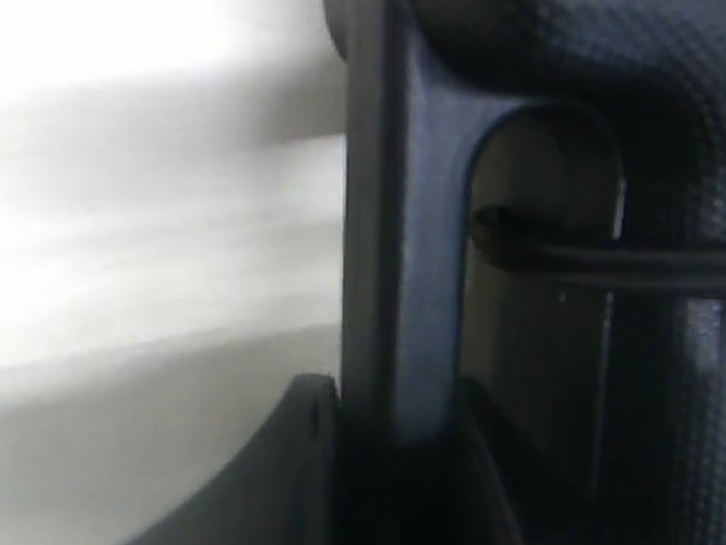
What's the camera depth reading for the spot at 17,265?
1: 23.4 centimetres
2: 15.1 centimetres
2

What's the camera depth reading for the spot at 141,0?
1: 9.8 centimetres
2: 6.4 centimetres
3: 15.0 centimetres
3

What's the camera depth reading for the spot at 65,74?
1: 7.7 centimetres
2: 28.6 centimetres
3: 14.9 centimetres
3

What's the camera depth reading for the spot at 57,223?
1: 25.8 centimetres
2: 43.7 centimetres
3: 15.2 centimetres
3

What's the camera depth reading for the spot at 214,211?
1: 22.8 centimetres
2: 15.9 centimetres
2

What's the camera depth reading for the spot at 274,6?
1: 4.4 centimetres
2: 29.5 centimetres
3: 8.3 centimetres
4: 15.6 centimetres
4

Compute the depth of the spot at 5,458 in camera coordinates.
1: 7.6 centimetres
2: 65.6 centimetres
3: 15.5 centimetres
4: 31.9 centimetres
3

Estimate the distance that separates the spot at 57,223 and the spot at 5,458.
1: 2.2 centimetres
2: 1.0 centimetres
3: 0.5 centimetres
4: 4.9 centimetres
4

